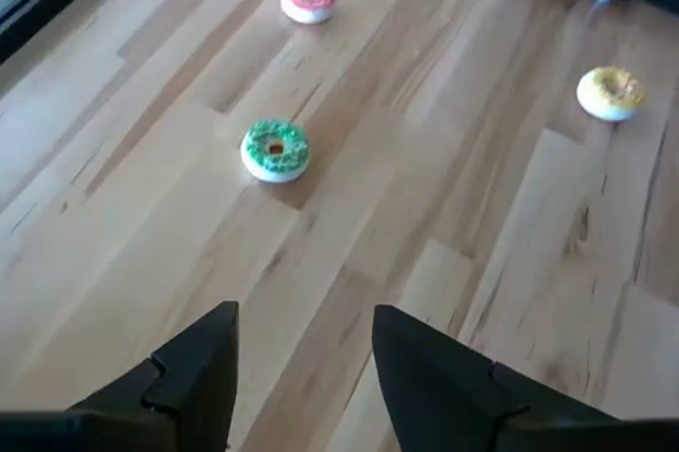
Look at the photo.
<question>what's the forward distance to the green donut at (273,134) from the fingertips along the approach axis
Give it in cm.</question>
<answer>about 24.0 cm</answer>
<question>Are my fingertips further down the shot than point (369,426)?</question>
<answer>no</answer>
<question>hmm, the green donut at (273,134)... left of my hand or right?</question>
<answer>left</answer>
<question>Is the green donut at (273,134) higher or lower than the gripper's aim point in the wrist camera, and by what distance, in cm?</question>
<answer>2.4 cm up</answer>
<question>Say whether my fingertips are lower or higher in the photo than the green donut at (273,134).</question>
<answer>lower</answer>
